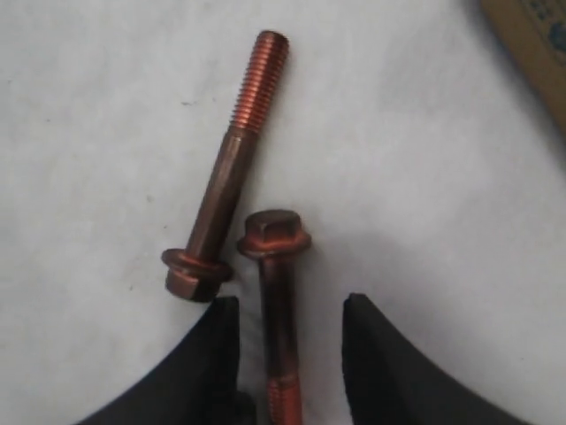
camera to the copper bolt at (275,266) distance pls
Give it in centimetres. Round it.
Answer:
About 11 centimetres.
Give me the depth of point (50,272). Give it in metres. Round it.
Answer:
Roughly 0.13 metres.
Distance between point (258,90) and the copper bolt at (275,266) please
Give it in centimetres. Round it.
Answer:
About 5 centimetres apart.
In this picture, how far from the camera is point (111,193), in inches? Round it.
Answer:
That's 5 inches.
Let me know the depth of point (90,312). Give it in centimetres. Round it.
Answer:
Maybe 13 centimetres.
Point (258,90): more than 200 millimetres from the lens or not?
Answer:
No.
